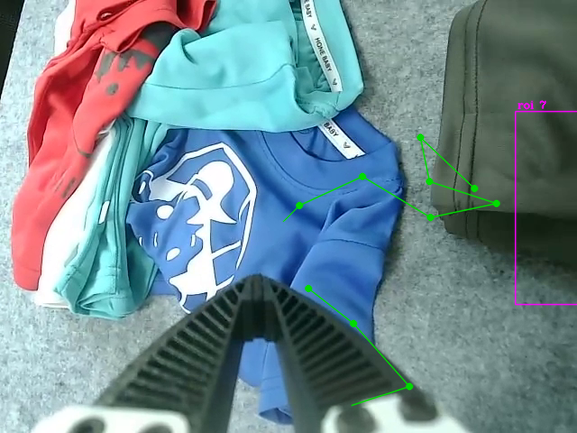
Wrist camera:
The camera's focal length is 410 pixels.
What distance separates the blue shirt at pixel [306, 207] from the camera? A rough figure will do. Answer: 27 cm
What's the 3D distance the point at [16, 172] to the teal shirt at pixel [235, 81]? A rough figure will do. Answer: 26 cm
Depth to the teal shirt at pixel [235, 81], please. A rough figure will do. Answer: 28 cm
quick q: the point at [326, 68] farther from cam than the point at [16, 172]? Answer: No
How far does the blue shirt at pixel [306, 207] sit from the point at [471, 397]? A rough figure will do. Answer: 14 cm
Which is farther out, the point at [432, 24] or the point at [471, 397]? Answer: The point at [432, 24]
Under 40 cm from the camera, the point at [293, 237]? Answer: Yes
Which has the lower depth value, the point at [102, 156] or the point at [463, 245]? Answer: The point at [463, 245]
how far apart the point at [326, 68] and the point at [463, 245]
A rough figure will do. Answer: 15 cm
